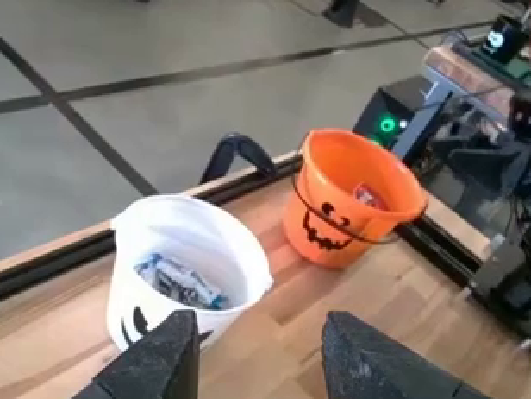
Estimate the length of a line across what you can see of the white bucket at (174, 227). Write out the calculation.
True size ≈ 14.9 cm
Opposite edges: (112, 272), (269, 272)
Apparent size = 269 − 112 = 157 px
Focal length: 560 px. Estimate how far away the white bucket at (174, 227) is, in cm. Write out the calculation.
Depth = focal length × true size / apparent size = 560 × 14.9 / 157 = 53.1 cm
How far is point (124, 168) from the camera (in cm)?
218.5
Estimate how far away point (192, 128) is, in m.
2.57
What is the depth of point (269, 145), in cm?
270.9
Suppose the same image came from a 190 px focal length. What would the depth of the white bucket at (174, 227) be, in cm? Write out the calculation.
Depth = focal length × true size / apparent size = 190 × 14.9 / 157 = 18.0 cm
